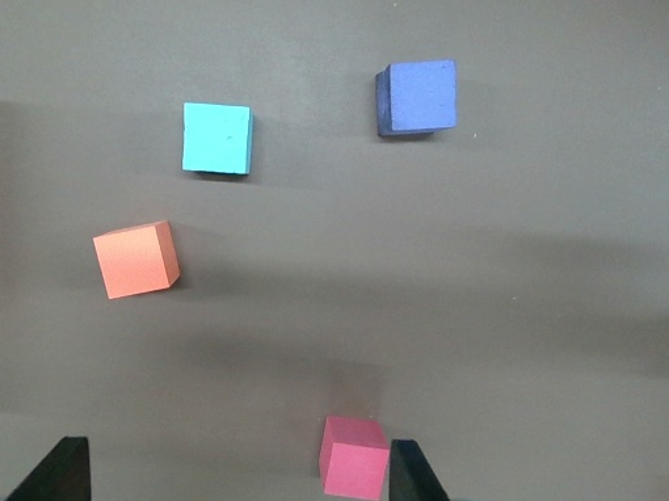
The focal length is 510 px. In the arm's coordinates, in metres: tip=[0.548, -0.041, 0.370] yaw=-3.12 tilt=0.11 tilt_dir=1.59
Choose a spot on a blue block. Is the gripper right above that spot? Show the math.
Blue block: at (215, 129)
Going straight down, the gripper lands at: (264, 246)
Error right in the picture ~ -0.039 m
Error up in the picture ~ 0.118 m
Picture right, in the arm's axes = (cos(yaw), sin(yaw)) = (cos(-3.12), sin(-3.12)) = (-1.000, -0.022)
Picture up, in the arm's axes = (-sin(yaw), cos(yaw)) = (0.022, -1.000)
Move = error right * picture right + error up * picture up = -0.039 * (-1.000, -0.022) + 0.118 * (0.022, -1.000) = (0.042, -0.117) m
Goal = tip + move = (0.548, -0.041) + (0.042, -0.117) = (0.590, -0.158) m
Distance to move = sqrt(0.042**2 + (-0.117)**2) = 0.124 m
Lined up (within 0.02 m)? 0.124 >= 0.02, so no
